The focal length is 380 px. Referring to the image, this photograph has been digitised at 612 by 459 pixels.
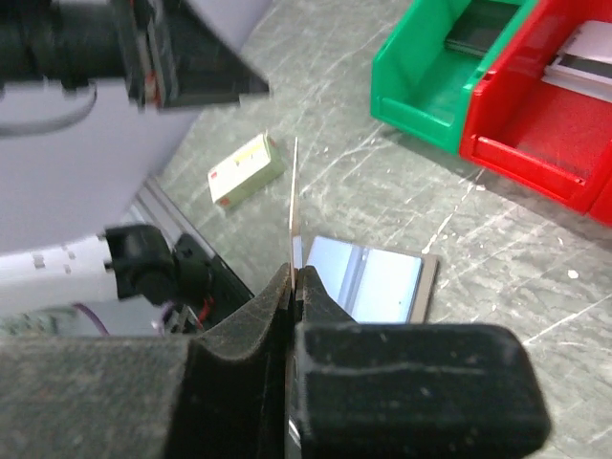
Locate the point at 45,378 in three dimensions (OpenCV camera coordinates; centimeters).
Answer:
(-2.3, 1.3, 3.1)

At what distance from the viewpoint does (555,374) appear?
0.298m

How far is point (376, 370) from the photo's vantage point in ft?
0.104

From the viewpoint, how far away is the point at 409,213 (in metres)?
0.408

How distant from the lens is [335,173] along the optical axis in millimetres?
479

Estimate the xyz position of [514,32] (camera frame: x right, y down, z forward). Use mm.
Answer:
(172, -166, 318)

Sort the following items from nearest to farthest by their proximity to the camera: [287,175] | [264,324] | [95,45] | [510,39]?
1. [264,324]
2. [95,45]
3. [510,39]
4. [287,175]

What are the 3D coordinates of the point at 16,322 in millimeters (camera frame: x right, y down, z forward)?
(-558, 180, 699)

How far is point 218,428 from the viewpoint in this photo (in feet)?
0.139

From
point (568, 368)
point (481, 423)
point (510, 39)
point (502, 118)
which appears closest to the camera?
point (481, 423)

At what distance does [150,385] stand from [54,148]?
2.327ft

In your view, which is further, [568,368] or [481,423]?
[568,368]

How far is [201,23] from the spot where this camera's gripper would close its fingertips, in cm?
20.5

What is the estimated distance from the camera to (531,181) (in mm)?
319

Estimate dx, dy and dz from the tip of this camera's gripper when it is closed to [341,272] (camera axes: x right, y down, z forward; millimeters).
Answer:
(35, 33, 269)

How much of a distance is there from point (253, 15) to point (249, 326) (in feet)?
2.391

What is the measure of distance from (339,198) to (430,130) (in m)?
0.136

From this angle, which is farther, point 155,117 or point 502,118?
point 155,117

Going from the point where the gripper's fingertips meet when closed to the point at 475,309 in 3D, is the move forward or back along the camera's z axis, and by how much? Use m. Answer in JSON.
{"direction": "forward", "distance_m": 0.195}

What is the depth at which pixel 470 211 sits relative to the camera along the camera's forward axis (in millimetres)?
372

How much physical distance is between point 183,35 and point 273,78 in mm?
368

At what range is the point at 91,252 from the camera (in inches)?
16.10

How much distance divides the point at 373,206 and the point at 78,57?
12.06 inches

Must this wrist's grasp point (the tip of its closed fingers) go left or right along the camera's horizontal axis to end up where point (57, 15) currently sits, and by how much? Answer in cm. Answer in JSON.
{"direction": "left", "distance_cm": 16.7}

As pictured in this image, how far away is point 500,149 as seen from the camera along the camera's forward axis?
32.8cm

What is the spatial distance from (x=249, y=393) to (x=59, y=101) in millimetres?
676

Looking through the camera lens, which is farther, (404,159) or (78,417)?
(404,159)
